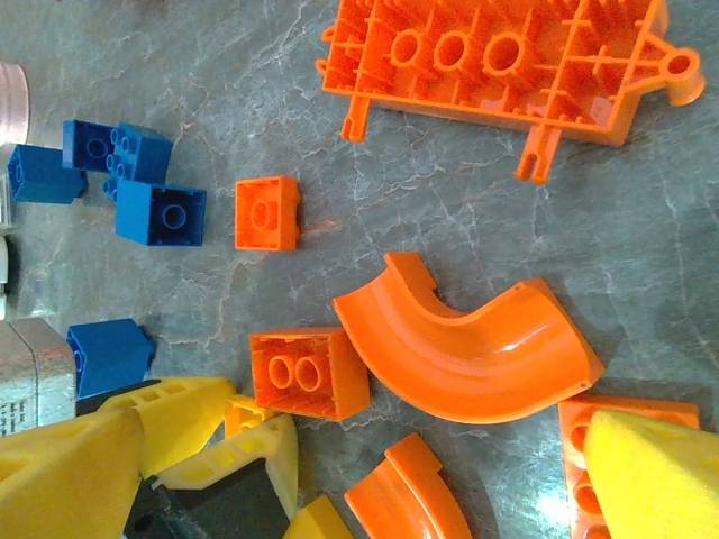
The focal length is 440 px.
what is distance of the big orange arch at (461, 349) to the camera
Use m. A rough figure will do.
0.14
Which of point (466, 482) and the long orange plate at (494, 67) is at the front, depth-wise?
long orange plate at (494, 67)
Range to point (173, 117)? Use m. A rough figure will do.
0.26
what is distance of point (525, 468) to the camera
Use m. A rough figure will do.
0.14
